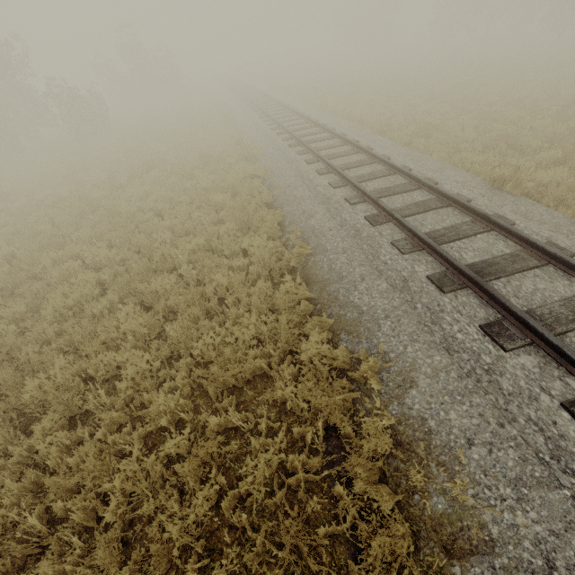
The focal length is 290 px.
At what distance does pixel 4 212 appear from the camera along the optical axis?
11.9 meters

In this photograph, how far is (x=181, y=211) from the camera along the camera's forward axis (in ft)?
30.5

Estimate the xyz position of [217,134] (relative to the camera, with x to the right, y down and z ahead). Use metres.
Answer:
(-4.19, -9.22, 17.31)

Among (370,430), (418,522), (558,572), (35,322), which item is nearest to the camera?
(558,572)

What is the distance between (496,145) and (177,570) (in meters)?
13.4

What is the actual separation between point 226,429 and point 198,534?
3.91ft

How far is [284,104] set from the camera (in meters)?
18.8

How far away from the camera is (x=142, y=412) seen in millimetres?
4246

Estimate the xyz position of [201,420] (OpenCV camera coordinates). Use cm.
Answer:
(-130, 202, 435)

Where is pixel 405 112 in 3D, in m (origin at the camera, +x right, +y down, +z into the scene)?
(6.22, -9.19, 15.12)

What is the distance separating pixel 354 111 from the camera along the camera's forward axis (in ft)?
54.6

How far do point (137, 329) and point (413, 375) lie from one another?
4.69 meters

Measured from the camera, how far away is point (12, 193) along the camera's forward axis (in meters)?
13.4

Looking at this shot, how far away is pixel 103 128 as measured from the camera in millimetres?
22172

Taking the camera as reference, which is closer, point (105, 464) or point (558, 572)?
point (558, 572)

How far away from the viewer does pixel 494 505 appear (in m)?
2.77

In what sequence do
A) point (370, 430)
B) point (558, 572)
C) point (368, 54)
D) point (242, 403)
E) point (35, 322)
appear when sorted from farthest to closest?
1. point (368, 54)
2. point (35, 322)
3. point (242, 403)
4. point (370, 430)
5. point (558, 572)

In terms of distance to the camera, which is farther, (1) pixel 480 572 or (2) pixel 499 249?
(2) pixel 499 249

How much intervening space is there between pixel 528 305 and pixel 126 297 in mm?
7833

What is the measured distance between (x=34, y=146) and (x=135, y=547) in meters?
28.3

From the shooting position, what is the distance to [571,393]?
3293mm

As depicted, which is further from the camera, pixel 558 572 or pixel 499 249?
pixel 499 249
